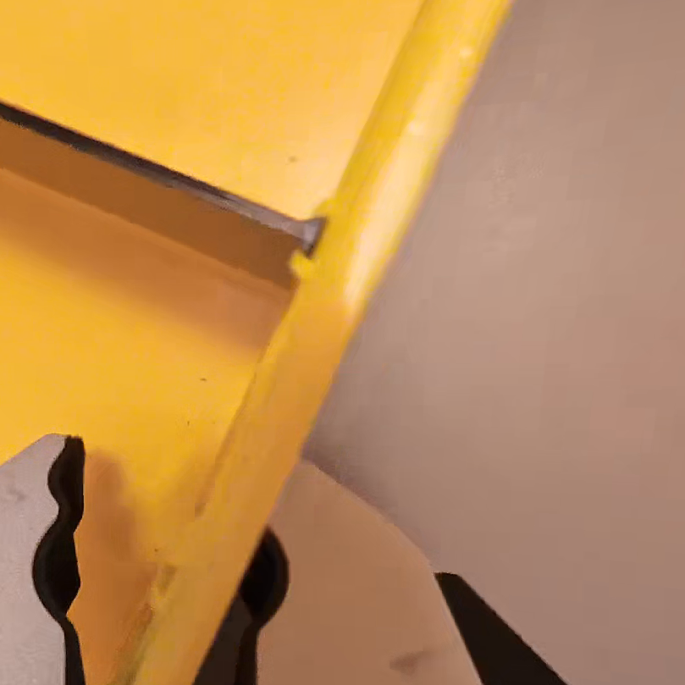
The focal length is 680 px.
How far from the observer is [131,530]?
0.15 metres

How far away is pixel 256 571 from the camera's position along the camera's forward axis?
98 millimetres

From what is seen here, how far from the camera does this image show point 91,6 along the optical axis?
0.16 metres

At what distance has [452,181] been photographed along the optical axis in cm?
16.7

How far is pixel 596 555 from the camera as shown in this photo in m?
0.16

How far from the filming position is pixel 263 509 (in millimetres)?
75

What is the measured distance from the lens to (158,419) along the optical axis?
15.6 cm

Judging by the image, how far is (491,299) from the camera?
166 mm

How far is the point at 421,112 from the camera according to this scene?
0.09 meters
